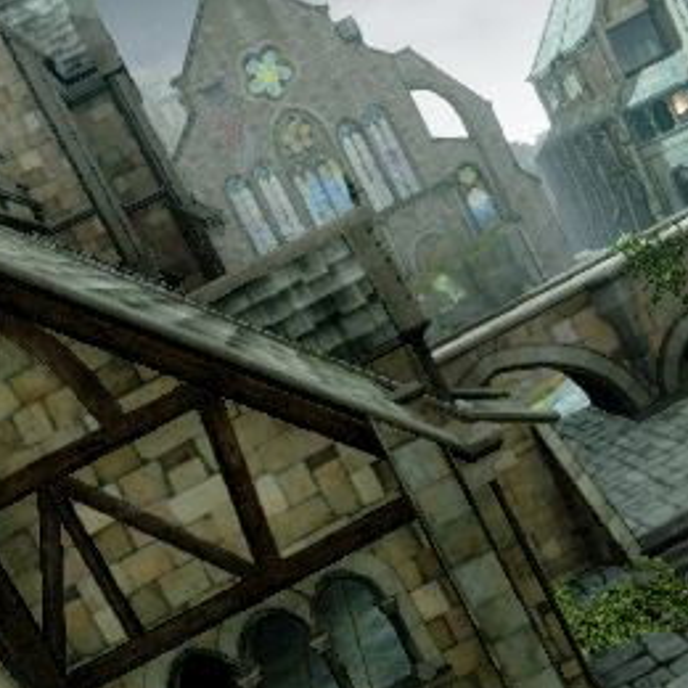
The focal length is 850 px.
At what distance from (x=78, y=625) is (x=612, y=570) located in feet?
45.3

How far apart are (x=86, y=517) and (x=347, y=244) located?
1267 cm

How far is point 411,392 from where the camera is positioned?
14800mm

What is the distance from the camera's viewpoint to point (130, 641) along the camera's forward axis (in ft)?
32.4

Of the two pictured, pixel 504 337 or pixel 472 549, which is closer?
pixel 472 549

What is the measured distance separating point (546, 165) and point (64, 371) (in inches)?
2630

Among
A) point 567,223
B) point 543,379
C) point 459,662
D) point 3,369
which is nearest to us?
point 3,369

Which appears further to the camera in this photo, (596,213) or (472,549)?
(596,213)

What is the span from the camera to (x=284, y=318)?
20.8 m

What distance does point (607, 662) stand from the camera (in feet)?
53.8

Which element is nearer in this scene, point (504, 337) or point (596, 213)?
point (504, 337)

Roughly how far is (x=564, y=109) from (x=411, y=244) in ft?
57.9

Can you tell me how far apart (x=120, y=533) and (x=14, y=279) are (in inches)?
123

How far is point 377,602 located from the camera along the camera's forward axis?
10.2 metres

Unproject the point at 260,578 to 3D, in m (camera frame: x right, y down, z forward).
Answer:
(-0.98, 2.79, 9.93)

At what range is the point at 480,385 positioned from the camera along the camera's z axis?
92.0 ft

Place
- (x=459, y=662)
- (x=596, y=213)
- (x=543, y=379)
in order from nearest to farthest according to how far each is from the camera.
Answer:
(x=459, y=662), (x=543, y=379), (x=596, y=213)

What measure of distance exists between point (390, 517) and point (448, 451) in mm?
1065

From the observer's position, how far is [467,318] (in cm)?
5641

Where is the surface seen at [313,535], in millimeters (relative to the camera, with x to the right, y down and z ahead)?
(-359, 2318, 10063)

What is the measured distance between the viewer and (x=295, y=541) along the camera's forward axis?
10.0m

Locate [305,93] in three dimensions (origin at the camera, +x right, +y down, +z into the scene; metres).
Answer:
(-2.64, -17.31, 59.92)

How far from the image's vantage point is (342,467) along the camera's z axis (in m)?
10.0
